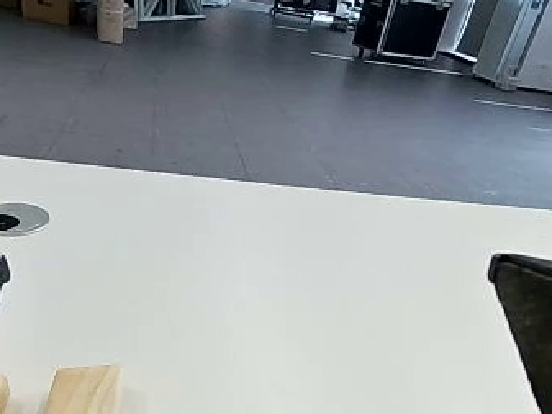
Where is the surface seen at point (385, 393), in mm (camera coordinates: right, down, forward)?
(71, 122, 320)

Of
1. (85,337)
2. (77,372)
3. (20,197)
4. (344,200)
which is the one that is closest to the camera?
(77,372)

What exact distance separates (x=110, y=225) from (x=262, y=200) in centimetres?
17.2

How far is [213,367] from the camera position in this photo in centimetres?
31.2

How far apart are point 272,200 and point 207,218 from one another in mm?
92

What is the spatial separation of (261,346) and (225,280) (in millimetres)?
79

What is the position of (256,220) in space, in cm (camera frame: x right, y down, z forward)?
(-2.0, 1.4, 50.1)

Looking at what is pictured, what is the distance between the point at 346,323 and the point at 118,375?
181 millimetres

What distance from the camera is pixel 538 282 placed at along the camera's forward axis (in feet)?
0.269

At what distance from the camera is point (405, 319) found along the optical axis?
39.8 cm

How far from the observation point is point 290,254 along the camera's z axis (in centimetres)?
45.5

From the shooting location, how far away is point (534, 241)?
22.89 inches

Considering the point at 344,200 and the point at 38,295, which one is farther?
the point at 344,200

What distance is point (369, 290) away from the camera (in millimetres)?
425

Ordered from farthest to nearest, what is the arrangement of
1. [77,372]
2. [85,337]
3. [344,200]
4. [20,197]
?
1. [344,200]
2. [20,197]
3. [85,337]
4. [77,372]

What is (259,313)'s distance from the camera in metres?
0.369

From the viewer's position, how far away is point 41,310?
32.8cm

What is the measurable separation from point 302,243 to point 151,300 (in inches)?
6.66

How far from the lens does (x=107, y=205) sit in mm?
473

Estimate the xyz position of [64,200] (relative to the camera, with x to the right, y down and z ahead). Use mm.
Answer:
(-202, -6, 467)

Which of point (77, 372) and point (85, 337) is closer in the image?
point (77, 372)

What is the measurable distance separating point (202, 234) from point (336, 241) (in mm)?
133
